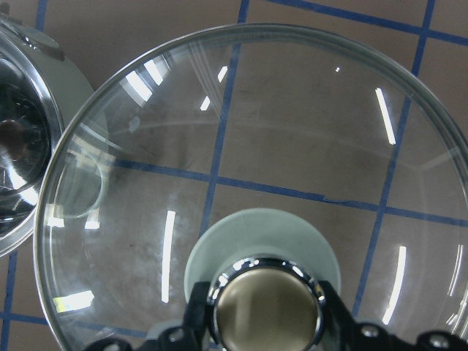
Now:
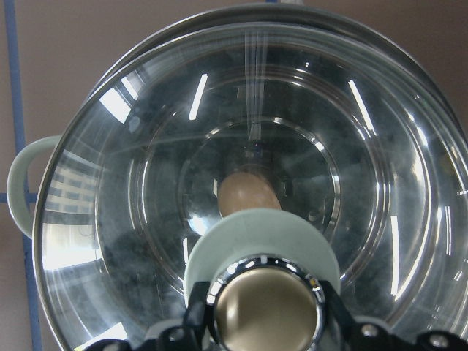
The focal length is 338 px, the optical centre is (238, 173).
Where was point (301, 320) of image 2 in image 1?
moved
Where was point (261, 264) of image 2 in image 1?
moved
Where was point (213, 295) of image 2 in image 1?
moved
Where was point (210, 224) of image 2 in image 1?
out of view
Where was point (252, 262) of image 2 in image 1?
moved
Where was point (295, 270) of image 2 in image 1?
moved
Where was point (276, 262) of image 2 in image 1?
moved
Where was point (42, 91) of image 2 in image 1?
out of view
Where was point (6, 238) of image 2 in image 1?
out of view
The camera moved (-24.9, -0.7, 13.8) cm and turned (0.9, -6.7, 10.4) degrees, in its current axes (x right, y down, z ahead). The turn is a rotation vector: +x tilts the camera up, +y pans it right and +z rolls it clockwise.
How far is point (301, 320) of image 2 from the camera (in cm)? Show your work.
Same point in image 1: it moved, so can't triangulate
Depth by eye ≈ 12.9 cm
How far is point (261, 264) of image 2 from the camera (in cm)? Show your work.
Same point in image 1: it moved, so can't triangulate
Depth by eye ≈ 13.4 cm
